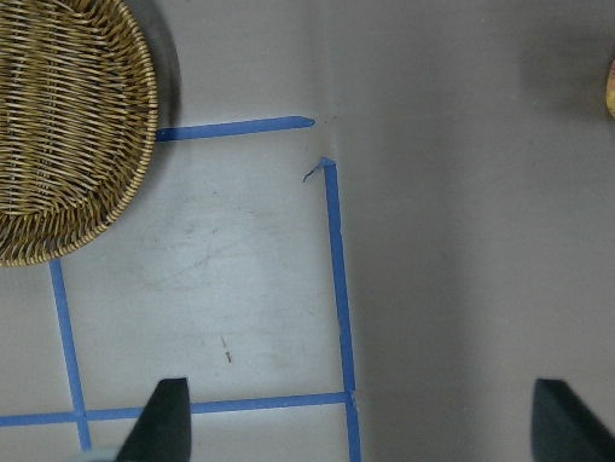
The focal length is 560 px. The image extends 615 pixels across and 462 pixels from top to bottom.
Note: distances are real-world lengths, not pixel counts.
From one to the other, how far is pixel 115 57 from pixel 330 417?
0.343 meters

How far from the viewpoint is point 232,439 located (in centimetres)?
49.1

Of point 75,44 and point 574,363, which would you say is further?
point 574,363

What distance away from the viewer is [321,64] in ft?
1.420

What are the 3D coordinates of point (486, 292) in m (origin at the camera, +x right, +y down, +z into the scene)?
(0.147, 0.050, 0.464)

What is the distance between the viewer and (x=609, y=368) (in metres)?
0.474

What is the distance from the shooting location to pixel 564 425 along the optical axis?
0.419ft

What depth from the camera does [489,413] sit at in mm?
483

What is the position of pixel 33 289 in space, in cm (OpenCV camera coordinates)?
(-23.0, 4.9, 47.0)

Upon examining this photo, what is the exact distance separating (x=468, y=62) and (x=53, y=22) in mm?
322

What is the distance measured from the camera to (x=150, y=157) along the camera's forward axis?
409mm

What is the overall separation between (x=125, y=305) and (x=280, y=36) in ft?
0.833

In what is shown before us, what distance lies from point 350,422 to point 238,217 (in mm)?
201

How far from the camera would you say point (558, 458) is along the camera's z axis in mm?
132

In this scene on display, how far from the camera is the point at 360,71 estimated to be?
433 mm

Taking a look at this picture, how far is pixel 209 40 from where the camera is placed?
43.1cm

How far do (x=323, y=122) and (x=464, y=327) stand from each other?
20.5 cm

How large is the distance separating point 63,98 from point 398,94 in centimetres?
26.3

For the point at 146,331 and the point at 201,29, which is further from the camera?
the point at 146,331

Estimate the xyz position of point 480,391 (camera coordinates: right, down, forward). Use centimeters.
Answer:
(14.6, 13.5, 48.0)

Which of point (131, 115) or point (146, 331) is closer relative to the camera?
point (131, 115)
